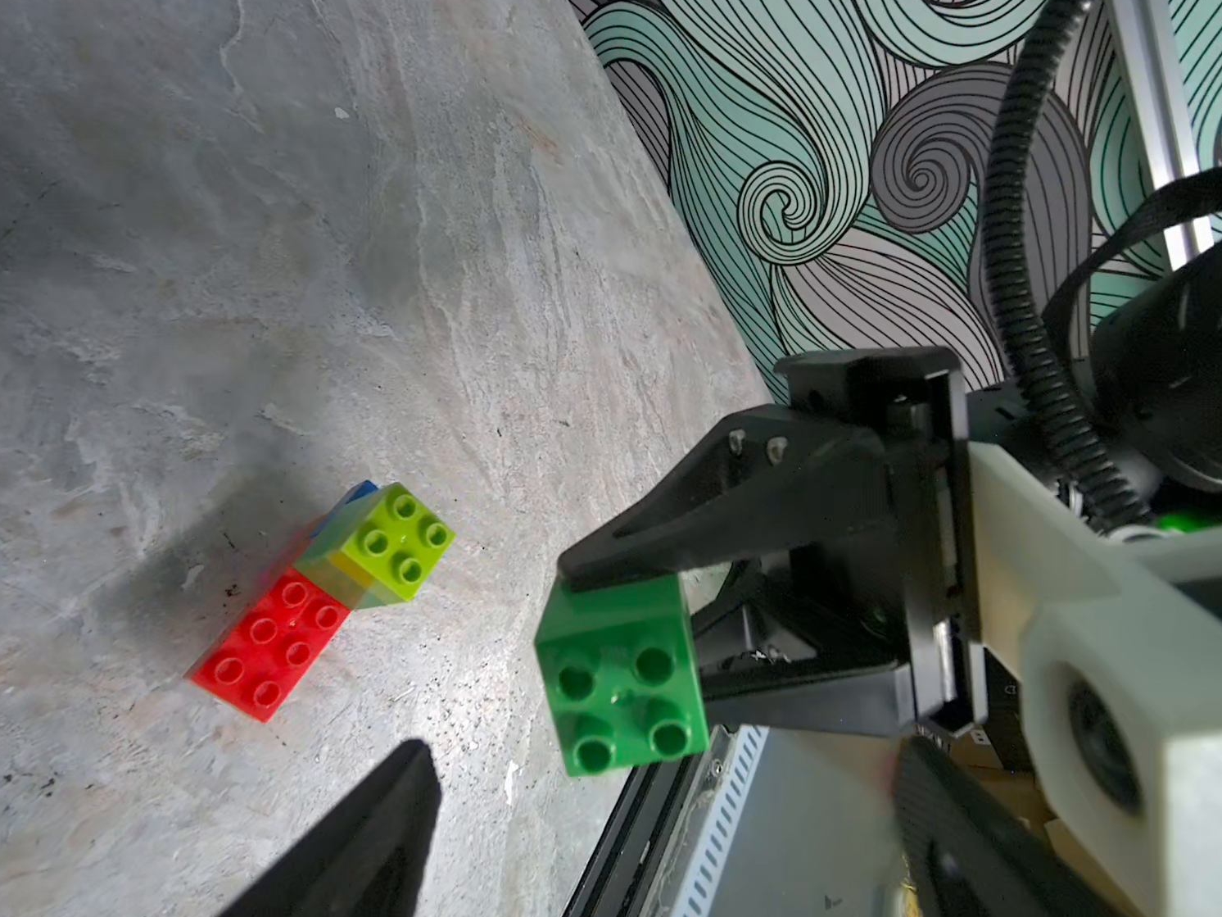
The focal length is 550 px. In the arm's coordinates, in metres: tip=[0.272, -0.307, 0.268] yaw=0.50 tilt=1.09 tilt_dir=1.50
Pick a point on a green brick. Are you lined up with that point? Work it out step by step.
Green brick: pixel (622, 686)
Where the gripper would land if it went straight down: (546, 735)
Gap right in the picture ≈ 0.011 m
Gap up in the picture ≈ 0.009 m
Picture right, in the arm's axes = (cos(yaw), sin(yaw)) = (cos(0.50), sin(0.50)) = (0.878, 0.479)
Picture up, in the arm's axes = (-sin(yaw), cos(yaw)) = (-0.479, 0.878)
Move = gap right × picture right + gap up × picture up = 0.011 × (0.878, 0.479) + 0.009 × (-0.479, 0.878) = (0.005, 0.013) m
Goal = tip + move = (0.272, -0.307) + (0.005, 0.013) = (0.277, -0.294) m
Length of the move = √(0.005² + 0.013²) = 0.014 m
Lined up (within 0.02 m)? 0.014 < 0.02, so yes
